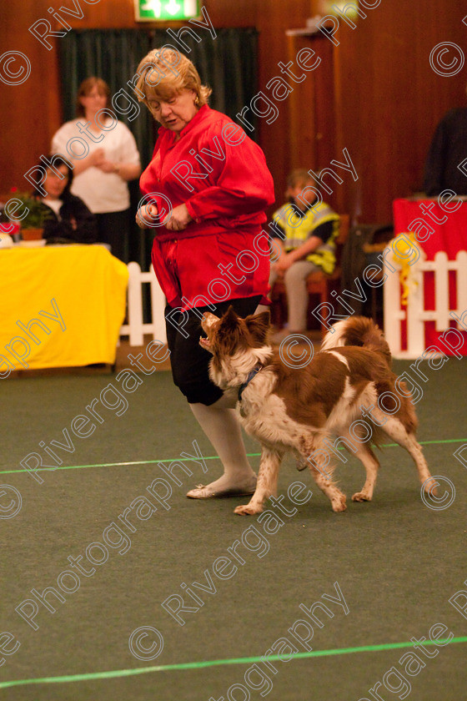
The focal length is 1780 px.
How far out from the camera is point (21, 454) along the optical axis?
8062 mm

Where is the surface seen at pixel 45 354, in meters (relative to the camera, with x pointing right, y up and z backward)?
(-1.26, -0.03, -11.92)

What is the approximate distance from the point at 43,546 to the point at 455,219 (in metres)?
7.66

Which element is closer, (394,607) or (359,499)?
(394,607)

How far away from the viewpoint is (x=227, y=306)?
19.8 feet

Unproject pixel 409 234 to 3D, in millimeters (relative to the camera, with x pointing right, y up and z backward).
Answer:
(1243, 824, -12586)

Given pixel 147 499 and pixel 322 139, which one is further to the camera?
pixel 322 139

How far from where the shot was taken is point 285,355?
7047 millimetres

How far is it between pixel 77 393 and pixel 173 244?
4.94 metres

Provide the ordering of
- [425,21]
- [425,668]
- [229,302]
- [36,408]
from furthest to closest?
[425,21]
[36,408]
[229,302]
[425,668]

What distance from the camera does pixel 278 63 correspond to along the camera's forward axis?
16609 millimetres

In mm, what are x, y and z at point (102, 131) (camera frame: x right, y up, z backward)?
(-1072, 1787, -14508)

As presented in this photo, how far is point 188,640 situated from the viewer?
4.12m

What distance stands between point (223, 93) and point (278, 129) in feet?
2.62

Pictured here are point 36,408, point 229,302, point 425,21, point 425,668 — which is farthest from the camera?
point 425,21

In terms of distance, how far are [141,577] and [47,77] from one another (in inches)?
460

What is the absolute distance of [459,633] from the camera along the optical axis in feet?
13.5

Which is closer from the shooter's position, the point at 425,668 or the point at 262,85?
the point at 425,668

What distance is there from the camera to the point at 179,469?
7.41m

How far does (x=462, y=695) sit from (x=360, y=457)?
9.65 ft

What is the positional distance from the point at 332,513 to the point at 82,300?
599 centimetres

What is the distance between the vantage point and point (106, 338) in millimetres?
12031

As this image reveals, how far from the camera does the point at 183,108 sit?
5.89m
